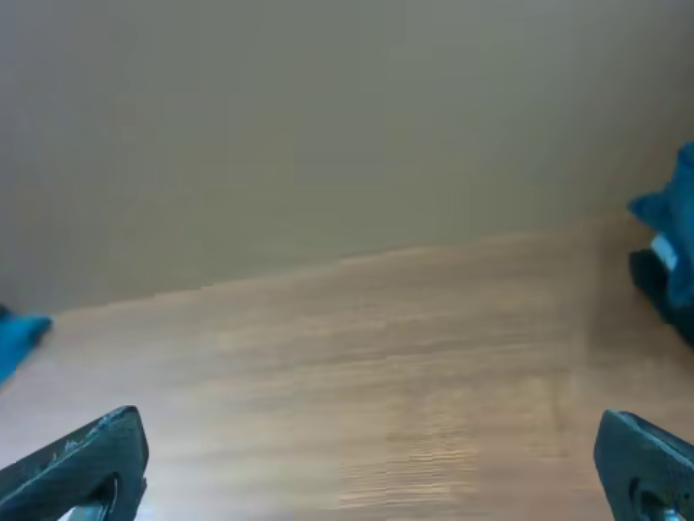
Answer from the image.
**Am I right that pixel column 644, row 349 is closer to the camera than pixel column 25, row 473, or not? (Y/N)**
N

**Am I right that pixel column 286, row 324 is closer to the camera than pixel column 422, row 381, or not? (Y/N)**
N

**Am I right that pixel column 522, row 248 is closer to the camera than pixel column 237, row 229, or not? (Y/N)**
Y

**How far off is pixel column 644, row 349 from pixel column 344, row 436? No need to be exact.**
Roughly 24 centimeters

